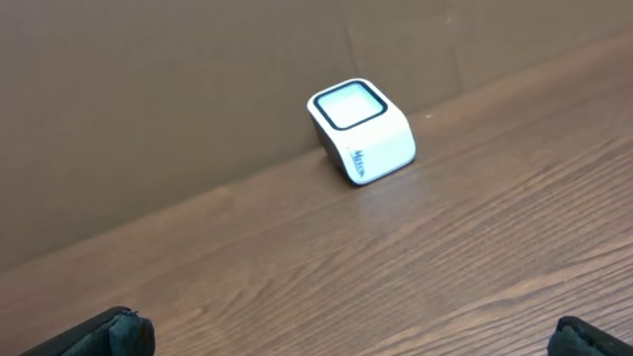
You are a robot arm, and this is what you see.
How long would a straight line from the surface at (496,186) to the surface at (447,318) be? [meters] Roughly 0.17 meters.
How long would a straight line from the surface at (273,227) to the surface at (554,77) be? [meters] Roughly 0.44 meters.
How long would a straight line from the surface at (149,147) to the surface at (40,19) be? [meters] Roughly 0.19 meters.
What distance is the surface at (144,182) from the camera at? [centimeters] Roughly 63 centimeters.
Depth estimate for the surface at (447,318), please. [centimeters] Roughly 30 centimeters.
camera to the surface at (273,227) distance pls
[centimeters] Roughly 49 centimeters.
